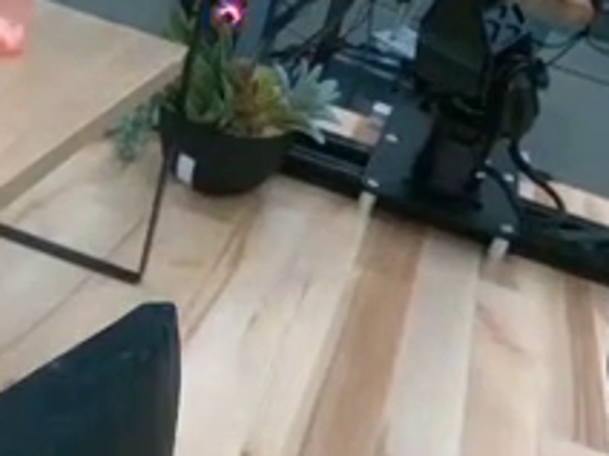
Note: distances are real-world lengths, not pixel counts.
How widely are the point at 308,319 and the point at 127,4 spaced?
2.757 meters

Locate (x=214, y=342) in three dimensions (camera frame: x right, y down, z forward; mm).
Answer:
(-49, 63, 518)

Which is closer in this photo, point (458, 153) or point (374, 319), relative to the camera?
point (374, 319)

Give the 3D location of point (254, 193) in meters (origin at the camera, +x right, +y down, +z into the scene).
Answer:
(-0.037, -0.026, 0.692)

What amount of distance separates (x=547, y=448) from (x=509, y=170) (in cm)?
32.1

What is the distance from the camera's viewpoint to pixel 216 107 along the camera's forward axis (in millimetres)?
637

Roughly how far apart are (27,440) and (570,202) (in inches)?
31.81

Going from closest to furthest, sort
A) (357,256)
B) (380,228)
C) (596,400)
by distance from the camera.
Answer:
(596,400)
(357,256)
(380,228)

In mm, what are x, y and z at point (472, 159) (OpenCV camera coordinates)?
(130, -54, 717)

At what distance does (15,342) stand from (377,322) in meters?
0.220

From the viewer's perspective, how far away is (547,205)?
79.4 cm

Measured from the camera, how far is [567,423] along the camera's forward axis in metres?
0.545

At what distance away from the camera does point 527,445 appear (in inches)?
20.28

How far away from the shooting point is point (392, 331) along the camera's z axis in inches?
22.88

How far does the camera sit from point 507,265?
0.707 m

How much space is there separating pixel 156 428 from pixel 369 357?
18.19 inches

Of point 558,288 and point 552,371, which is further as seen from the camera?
point 558,288

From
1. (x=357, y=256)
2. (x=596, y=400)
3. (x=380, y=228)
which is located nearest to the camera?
(x=596, y=400)

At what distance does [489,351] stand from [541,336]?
0.053 meters

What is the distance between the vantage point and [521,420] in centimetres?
53.5

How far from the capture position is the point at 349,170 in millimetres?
735

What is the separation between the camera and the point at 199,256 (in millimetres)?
593
